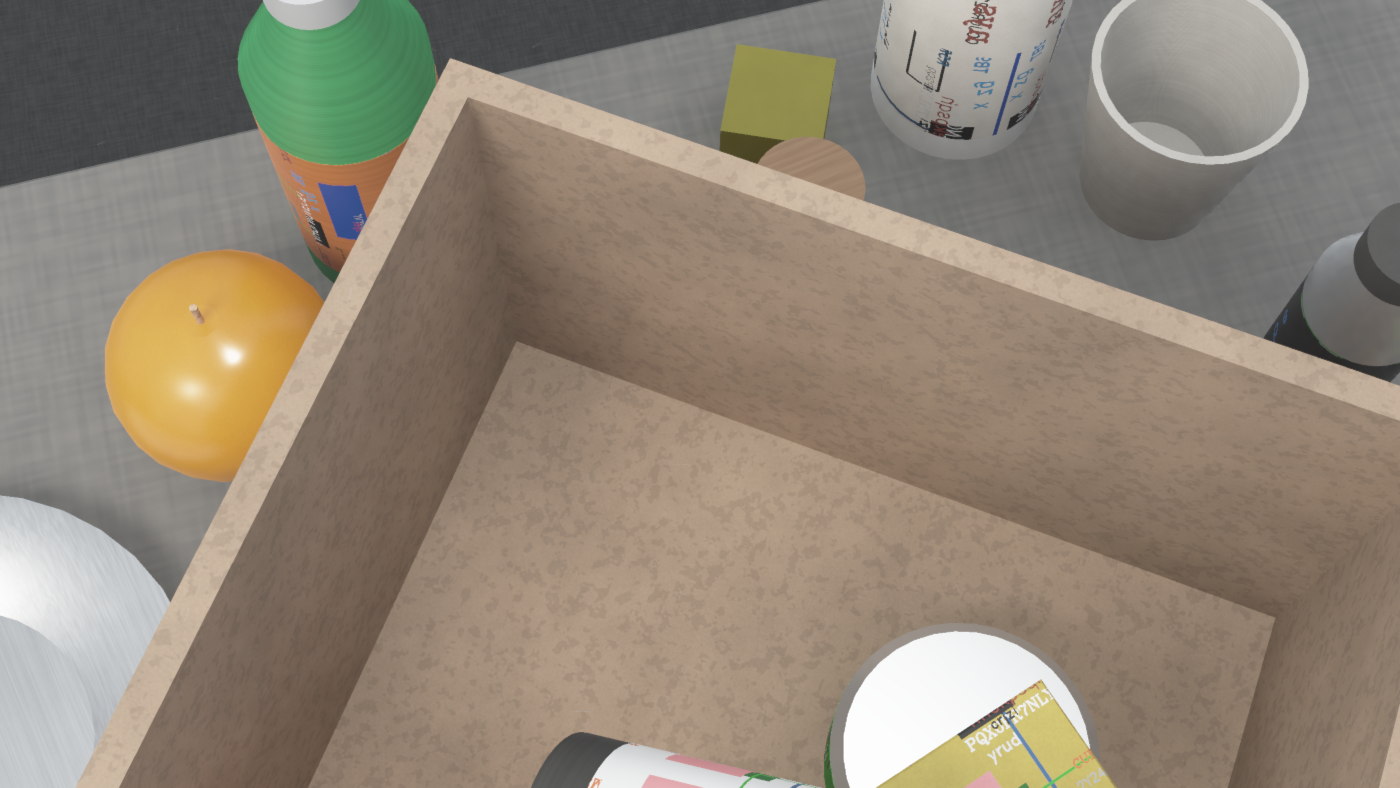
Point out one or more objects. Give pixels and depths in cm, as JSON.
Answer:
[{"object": "cup", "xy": [1184, 105], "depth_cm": 69.8}]

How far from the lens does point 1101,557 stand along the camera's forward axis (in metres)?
0.647

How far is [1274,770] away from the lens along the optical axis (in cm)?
56.2

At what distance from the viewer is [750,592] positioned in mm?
641

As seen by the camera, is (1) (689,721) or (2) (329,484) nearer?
(2) (329,484)

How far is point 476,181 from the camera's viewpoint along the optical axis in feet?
1.829

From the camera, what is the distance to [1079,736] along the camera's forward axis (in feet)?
1.684

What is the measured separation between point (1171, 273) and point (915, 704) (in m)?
0.203

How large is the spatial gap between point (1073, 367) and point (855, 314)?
66mm

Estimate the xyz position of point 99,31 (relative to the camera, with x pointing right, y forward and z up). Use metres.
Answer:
(-0.552, 1.728, 0.333)

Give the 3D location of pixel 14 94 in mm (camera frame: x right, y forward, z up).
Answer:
(-621, 1702, 271)

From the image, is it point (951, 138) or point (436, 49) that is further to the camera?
point (436, 49)

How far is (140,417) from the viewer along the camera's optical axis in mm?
607

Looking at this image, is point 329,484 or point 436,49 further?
point 436,49

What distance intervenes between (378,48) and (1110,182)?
26.4 cm

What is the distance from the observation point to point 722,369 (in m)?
0.627

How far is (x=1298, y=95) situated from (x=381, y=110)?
0.304m

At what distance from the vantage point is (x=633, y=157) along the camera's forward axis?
516 mm
